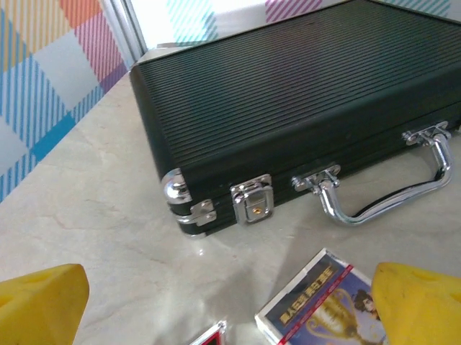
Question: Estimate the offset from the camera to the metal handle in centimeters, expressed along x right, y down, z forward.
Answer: 6.5, 0.7, 19.1

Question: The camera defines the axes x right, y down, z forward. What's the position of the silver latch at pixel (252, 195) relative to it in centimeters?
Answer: 1.6, 1.4, 17.7

